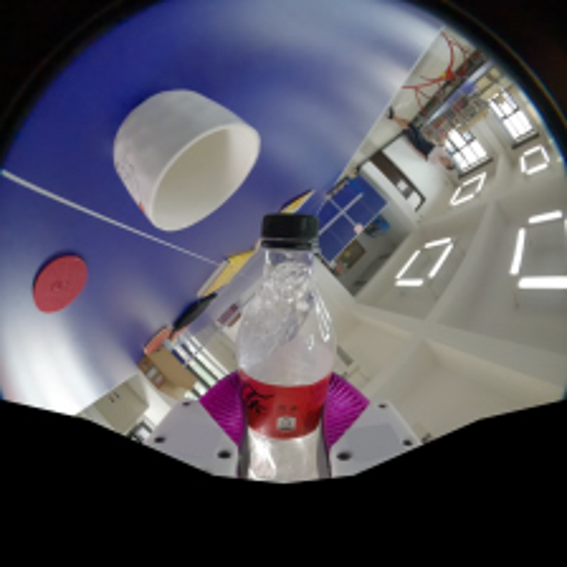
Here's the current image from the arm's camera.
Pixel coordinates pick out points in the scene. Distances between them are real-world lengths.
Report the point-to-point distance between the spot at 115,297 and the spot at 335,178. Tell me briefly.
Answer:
It comes to 113.3 cm.
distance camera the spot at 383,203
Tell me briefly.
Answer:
Roughly 653.2 cm.
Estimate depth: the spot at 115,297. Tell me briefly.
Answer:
The depth is 29.1 cm.
